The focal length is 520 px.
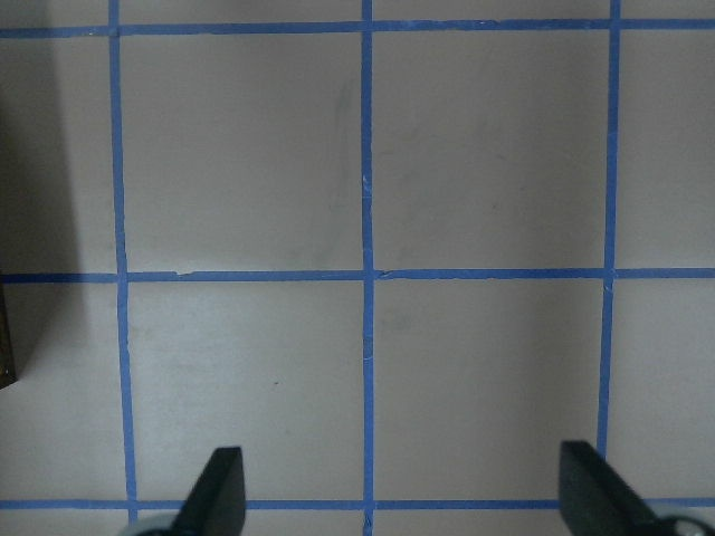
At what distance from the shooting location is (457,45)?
49.7 cm

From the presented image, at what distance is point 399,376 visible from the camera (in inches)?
20.68

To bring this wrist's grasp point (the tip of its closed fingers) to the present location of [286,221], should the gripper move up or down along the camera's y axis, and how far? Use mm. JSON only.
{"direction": "up", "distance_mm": 103}

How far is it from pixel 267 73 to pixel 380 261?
8.43 inches

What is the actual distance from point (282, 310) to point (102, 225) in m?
0.20

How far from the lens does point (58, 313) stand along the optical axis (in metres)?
0.52

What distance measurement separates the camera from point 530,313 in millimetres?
519

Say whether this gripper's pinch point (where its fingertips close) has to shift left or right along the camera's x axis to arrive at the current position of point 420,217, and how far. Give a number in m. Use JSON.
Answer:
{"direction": "right", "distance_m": 0.045}

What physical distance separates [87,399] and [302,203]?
0.981ft

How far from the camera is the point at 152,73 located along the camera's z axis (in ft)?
1.65

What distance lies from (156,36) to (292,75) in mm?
136

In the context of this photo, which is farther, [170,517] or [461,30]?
[170,517]

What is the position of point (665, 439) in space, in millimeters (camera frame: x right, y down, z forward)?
(310, 180, 529)

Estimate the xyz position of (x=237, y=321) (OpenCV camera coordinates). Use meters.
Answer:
(-0.128, 0.057, 0.522)

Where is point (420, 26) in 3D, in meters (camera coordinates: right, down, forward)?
(0.054, -0.229, 0.496)

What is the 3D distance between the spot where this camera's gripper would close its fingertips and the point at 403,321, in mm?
362

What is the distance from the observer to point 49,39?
1.637 feet

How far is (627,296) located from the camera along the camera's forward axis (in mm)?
517

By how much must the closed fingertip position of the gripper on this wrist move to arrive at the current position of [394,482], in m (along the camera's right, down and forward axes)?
(0.021, 0.166, 0.375)

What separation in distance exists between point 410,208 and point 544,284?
0.15 m

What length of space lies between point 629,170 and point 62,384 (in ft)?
2.00

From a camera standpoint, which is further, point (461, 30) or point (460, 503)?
point (460, 503)

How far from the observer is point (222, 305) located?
0.52 meters

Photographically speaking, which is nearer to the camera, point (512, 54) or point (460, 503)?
point (512, 54)

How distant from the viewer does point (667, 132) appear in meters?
0.50
